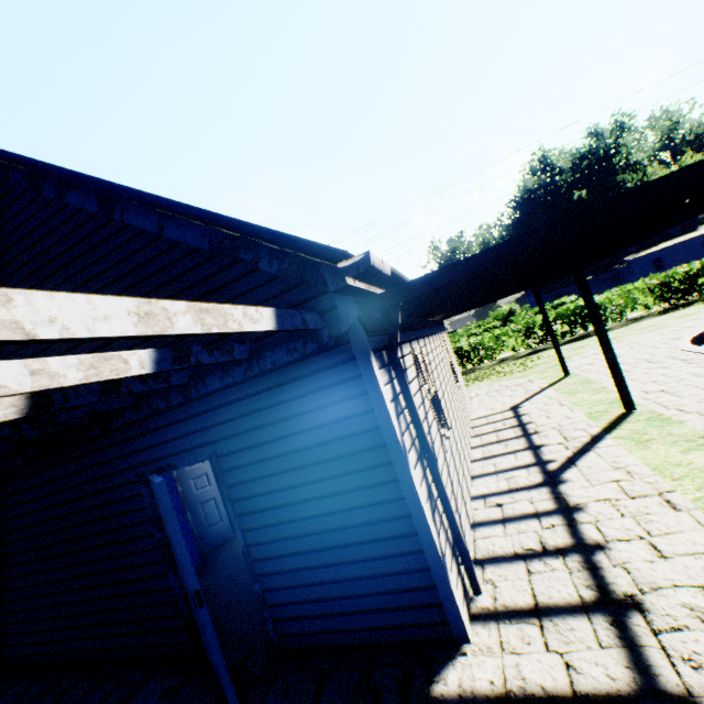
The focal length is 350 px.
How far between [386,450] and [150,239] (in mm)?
3381

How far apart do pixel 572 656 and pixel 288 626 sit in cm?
261

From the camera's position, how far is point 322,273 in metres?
2.82

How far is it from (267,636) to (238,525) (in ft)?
4.88

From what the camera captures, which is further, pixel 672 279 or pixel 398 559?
pixel 672 279

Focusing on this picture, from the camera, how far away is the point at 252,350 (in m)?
3.48

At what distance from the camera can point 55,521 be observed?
477 centimetres

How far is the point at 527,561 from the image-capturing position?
12.5 ft

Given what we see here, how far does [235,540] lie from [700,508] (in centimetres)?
742

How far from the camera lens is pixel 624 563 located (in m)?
3.34

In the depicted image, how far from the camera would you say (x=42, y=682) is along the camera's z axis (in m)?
4.75

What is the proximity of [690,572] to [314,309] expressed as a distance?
3.98 meters

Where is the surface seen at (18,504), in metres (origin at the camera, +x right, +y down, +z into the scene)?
(-4.74, 2.16, 5.00)

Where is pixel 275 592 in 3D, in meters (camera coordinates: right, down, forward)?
(-0.81, 2.53, 3.71)

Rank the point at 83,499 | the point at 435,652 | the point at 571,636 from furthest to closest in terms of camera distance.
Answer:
the point at 83,499, the point at 435,652, the point at 571,636

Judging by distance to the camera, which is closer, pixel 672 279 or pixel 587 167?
pixel 672 279

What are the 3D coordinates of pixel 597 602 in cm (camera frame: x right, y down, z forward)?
(212, 216, 304)

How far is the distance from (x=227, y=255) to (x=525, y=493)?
16.8 feet

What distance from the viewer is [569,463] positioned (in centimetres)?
561

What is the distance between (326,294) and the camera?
10.7 feet

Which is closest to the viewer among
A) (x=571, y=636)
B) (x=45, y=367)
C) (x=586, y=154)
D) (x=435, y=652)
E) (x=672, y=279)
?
(x=45, y=367)

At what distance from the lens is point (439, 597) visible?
315 cm

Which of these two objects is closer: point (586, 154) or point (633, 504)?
point (633, 504)
